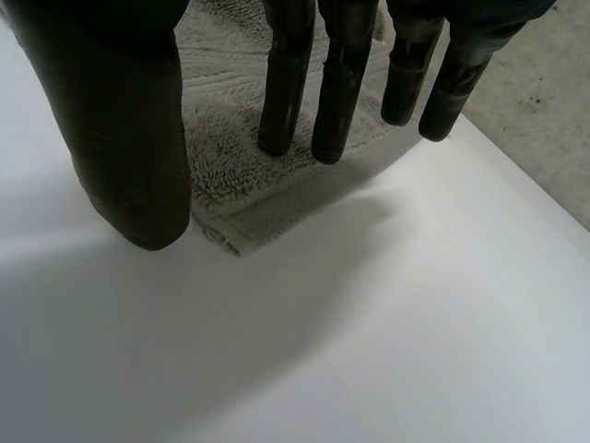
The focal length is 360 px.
Q1. How far does the spot at (584, 138) sit from the spot at (566, 38)? Give it in centimeters. Digits only.
A1. 13.5

Q2. How far does the spot at (550, 207) sit from the spot at (506, 156)? Give it in centimeters. Digits only.
A2. 10.5

Q3. How far does the spot at (553, 34) sit from the spot at (584, 118)? Give it in centimeters. Digits only.
A3. 12.0

Q4. What distance separates the spot at (584, 118) from the camera? Give it in centimeters. Digits only.
A4. 47.8

Q5. If I'm looking through this camera, how far away is the spot at (501, 123)? Give it in centimeters. Digits only.
A5. 54.0

Q6. From where this photo was taken, how far away is the spot at (553, 34)? Give it in centimeters. Digits only.
A6. 48.4

Q7. What's the camera's distance to the spot at (506, 156)? Give it in centimeters. Digits only.
A7. 53.4

Q8. How far into the scene is the spot at (550, 207), counting from the camera? Give it in centimeters. Digits only.
A8. 46.5

